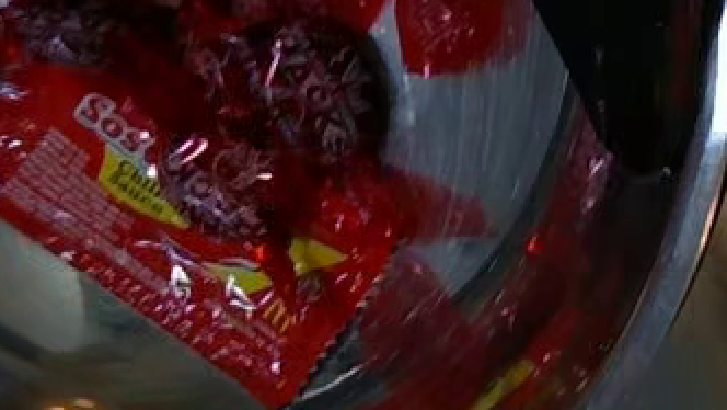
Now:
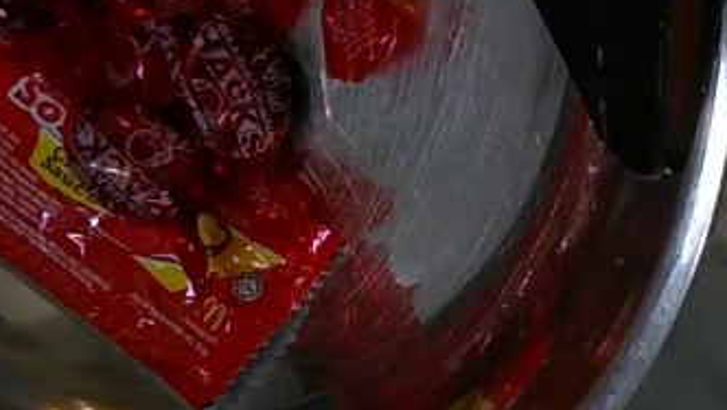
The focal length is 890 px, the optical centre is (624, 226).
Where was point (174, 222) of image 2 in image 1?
moved
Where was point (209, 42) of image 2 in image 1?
moved
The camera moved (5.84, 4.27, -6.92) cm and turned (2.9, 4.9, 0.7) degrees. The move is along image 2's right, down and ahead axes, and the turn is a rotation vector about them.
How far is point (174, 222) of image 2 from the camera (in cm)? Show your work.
Same point in image 1: it moved, so can't triangulate
Depth ~ 16.6 cm
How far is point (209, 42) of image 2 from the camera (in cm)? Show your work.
Same point in image 1: it moved, so can't triangulate
Depth ~ 16.4 cm
